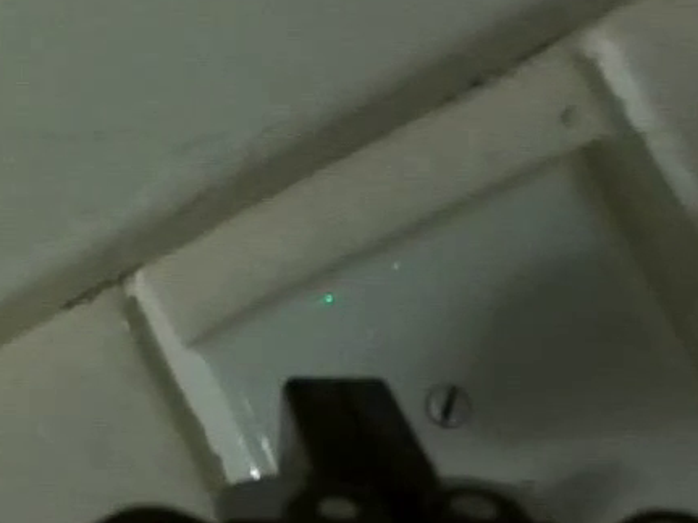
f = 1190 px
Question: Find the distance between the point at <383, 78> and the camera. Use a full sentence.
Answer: Measured from the camera, the point at <383, 78> is 18.4 centimeters away.

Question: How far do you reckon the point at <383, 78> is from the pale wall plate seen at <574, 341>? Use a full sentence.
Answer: The distance from the point at <383, 78> to the pale wall plate seen at <574, 341> is 4.9 centimeters.

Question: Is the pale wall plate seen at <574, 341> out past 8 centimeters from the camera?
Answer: yep

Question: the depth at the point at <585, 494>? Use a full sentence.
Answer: The distance from the camera to the point at <585, 494> is 18.6 centimeters.

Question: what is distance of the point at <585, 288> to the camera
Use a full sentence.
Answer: Measured from the camera, the point at <585, 288> is 19.0 centimeters away.

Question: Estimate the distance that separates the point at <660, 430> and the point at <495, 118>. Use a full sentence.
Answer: The Euclidean distance from the point at <660, 430> to the point at <495, 118> measures 5.4 centimeters.

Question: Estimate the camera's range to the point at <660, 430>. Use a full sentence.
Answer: The depth of the point at <660, 430> is 18.7 centimeters.

